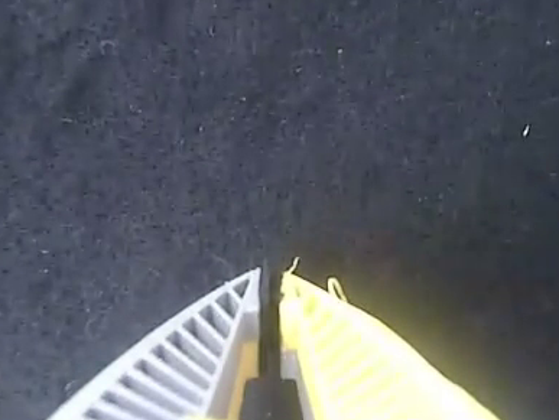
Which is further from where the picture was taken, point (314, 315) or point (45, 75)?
point (45, 75)

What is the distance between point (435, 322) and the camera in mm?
138

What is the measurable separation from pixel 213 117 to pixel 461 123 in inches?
2.14

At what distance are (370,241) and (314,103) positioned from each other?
0.108 feet

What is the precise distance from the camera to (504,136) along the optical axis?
0.453 feet

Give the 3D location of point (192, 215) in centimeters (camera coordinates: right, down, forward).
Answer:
(-1.9, 0.1, 14.5)

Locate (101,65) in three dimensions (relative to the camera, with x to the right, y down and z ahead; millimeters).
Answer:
(-40, -32, 150)

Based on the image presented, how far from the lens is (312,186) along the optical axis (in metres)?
0.143

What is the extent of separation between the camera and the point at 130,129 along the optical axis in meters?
0.148

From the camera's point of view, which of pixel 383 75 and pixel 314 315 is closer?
pixel 314 315

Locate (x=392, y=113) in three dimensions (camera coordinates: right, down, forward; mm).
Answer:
(25, -21, 141)

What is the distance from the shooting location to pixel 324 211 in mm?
142

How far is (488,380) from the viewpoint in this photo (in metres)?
0.136

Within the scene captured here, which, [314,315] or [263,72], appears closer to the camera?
[314,315]

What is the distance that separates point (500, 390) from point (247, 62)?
8.9 cm

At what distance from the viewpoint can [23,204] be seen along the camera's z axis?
15.0cm

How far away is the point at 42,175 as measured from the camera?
0.150 m

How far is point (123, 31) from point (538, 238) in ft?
0.334

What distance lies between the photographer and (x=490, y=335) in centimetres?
13.6

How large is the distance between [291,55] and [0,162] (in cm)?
6.9

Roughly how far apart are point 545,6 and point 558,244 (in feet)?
0.170
